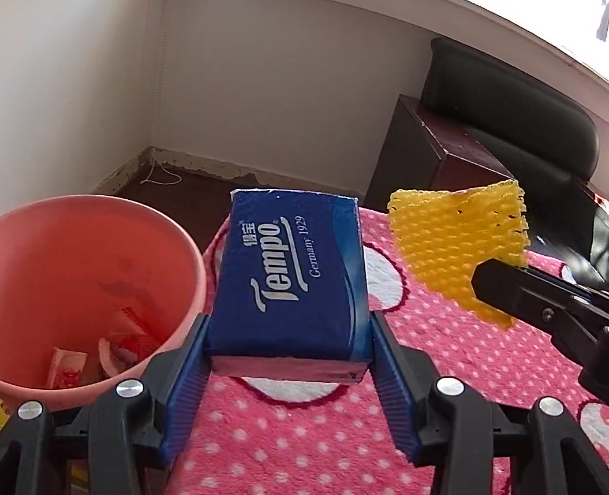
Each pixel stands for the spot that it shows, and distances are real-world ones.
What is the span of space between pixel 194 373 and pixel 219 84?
54.57 inches

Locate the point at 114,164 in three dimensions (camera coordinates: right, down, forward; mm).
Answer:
(-715, -306, 1183)

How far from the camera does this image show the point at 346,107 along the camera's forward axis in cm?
129.0

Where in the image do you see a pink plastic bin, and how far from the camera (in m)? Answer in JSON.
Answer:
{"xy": [12, 278], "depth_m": 0.261}

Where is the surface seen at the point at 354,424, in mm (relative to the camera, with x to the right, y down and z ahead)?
(36, 123, 225)

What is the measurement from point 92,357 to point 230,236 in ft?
1.16

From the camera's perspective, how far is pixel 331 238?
0.438 ft

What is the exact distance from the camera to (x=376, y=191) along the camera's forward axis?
129.5 centimetres

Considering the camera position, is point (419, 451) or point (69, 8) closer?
point (419, 451)

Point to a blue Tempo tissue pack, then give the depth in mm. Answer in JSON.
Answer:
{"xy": [292, 278], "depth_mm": 120}

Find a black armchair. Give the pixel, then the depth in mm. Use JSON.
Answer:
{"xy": [514, 111], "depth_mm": 1036}

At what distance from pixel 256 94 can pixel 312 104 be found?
22.4 centimetres

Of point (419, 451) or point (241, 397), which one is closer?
point (419, 451)

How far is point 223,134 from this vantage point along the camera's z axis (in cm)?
139.7

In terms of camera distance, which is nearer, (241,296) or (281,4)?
(241,296)

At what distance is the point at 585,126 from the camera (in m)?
1.03

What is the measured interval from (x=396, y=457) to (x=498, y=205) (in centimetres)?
17.9

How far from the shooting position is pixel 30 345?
290 millimetres

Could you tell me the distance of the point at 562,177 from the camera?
1.06 m

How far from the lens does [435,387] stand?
78mm
